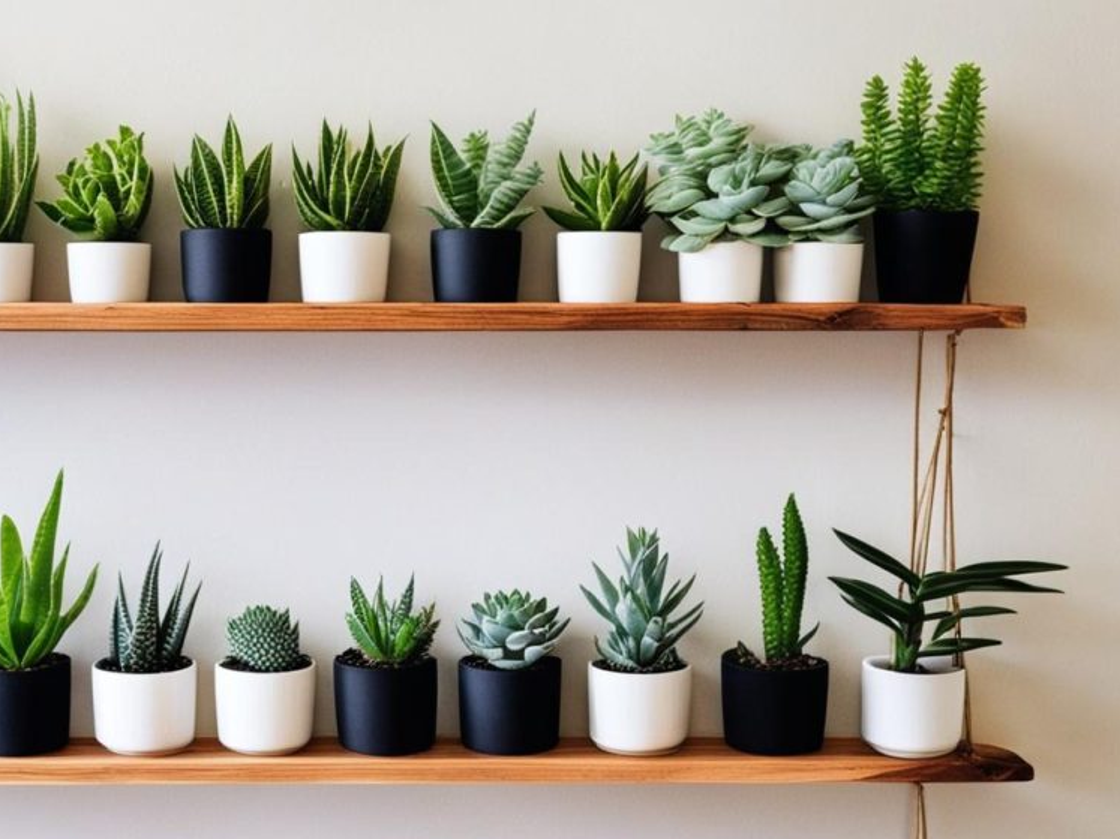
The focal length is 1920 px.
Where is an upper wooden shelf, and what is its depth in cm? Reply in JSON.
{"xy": [350, 319], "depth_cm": 137.5}
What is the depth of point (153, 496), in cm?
148.4
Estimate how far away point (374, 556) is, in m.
1.485
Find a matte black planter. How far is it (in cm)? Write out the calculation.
Position in the image: (774, 706)
Edges: (721, 694), (825, 721)
Span in pixels = sqrt((825 - 721)**2 + (721 - 694)**2) = 107 px
Real span ~ 7.9 cm
Depth = focal length * real span / span in pixels = 1920 * 7.9 / 107 = 141.8 cm
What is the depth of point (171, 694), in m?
1.412
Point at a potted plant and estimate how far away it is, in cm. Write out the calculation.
Position in the image: (24, 640)
Edges: (15, 754), (60, 472)
Span in pixels = sqrt((60 - 15)**2 + (754 - 472)**2) = 286 px
Real span ~ 21.0 cm
Depth = focal length * real span / span in pixels = 1920 * 21.0 / 286 = 141.0 cm
